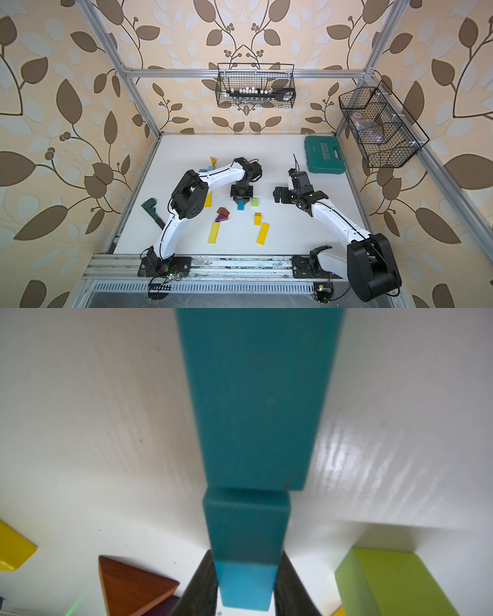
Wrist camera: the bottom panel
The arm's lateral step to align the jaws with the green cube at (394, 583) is 6.4 cm to the right.
